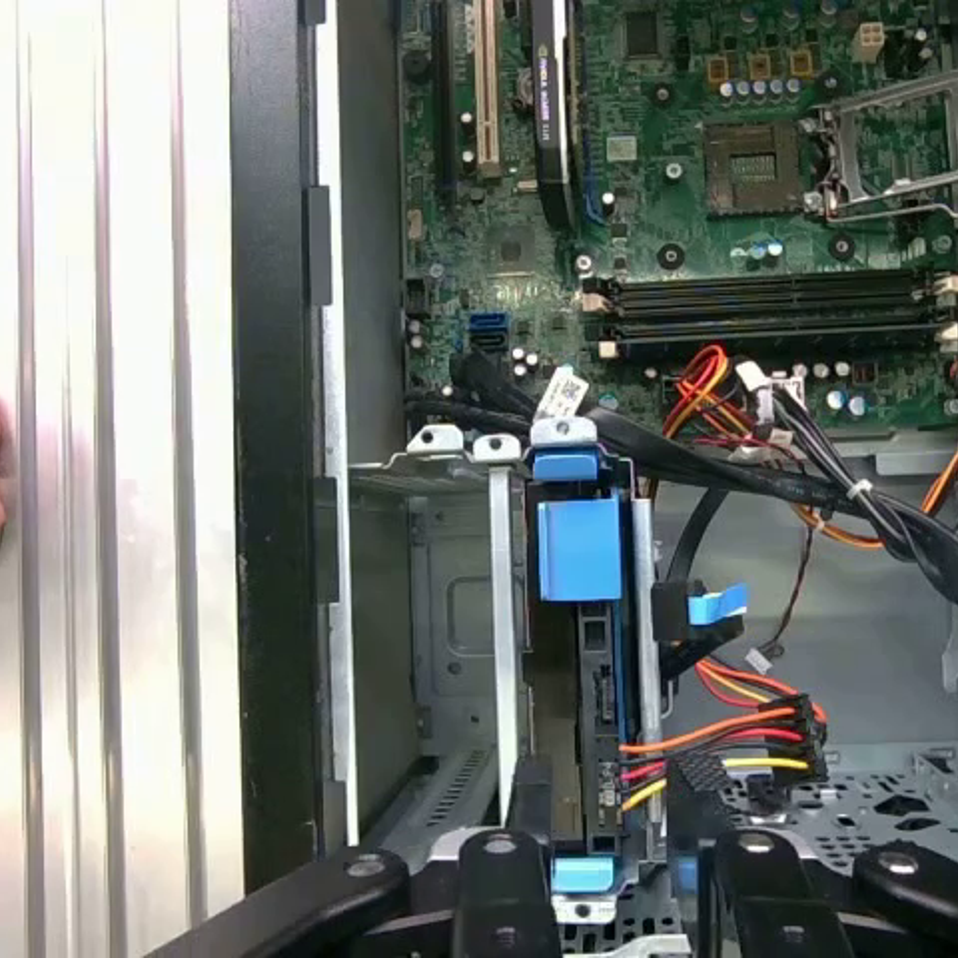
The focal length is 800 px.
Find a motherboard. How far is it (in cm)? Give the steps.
Position in the image: (617, 160)
Edges: (406, 216), (951, 216)
Size in pixels = 951 − 406 = 545 px
Physical size ≈ 24.0 cm
Depth = focal length × physical size / size in pixels = 800 × 24.0 / 545 = 35.2 cm
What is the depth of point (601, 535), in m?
0.207
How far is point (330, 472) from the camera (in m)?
0.202
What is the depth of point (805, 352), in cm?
33.8
